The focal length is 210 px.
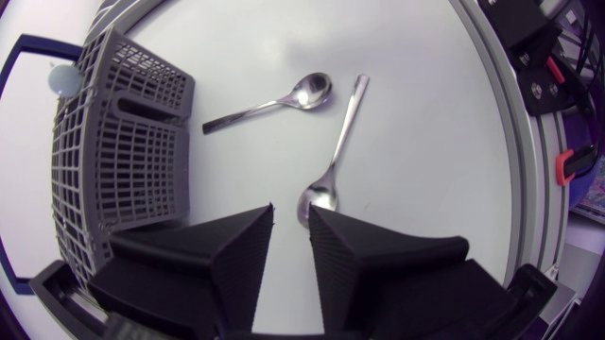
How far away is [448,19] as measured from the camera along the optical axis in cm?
14.6

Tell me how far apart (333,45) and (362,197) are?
0.134 m

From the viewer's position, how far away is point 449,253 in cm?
3.6

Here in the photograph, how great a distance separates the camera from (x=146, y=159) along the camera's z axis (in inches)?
5.79

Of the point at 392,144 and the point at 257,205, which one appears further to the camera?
the point at 257,205

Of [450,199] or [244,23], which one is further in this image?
[244,23]

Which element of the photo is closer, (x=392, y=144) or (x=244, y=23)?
(x=392, y=144)

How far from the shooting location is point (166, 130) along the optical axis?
0.566 ft

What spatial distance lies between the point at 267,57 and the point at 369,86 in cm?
9.8

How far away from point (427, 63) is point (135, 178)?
265mm

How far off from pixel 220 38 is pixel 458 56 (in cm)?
25.1

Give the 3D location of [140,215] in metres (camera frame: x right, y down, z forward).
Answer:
(-0.123, 0.050, 0.135)

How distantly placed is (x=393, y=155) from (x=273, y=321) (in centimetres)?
19.5

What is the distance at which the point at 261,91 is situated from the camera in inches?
7.37

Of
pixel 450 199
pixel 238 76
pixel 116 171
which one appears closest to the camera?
pixel 116 171

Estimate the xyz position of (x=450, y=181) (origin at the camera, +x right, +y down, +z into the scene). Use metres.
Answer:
(0.129, 0.023, 0.141)

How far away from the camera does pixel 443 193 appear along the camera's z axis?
0.466 feet

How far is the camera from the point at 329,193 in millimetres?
165

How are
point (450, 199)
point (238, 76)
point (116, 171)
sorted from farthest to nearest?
point (238, 76)
point (450, 199)
point (116, 171)

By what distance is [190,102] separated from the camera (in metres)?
0.204

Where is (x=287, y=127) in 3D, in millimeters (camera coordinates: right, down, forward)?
(-5, -23, 178)

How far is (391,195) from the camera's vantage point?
153 mm

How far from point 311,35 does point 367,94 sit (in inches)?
3.10
